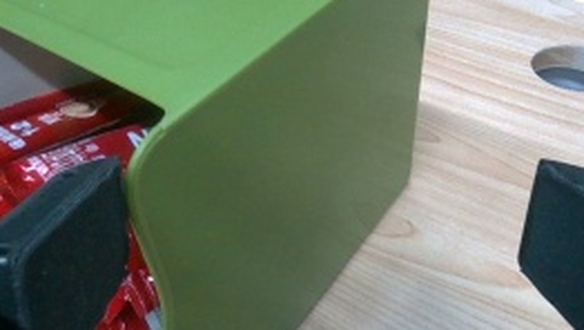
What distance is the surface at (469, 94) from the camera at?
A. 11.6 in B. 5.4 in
A
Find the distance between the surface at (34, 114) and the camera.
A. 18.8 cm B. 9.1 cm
A
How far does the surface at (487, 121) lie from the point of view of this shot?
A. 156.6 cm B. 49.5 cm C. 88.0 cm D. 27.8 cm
D
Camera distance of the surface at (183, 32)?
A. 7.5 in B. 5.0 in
B
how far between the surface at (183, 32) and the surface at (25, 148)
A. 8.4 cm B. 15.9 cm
A
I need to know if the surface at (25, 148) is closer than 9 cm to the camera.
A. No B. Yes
A
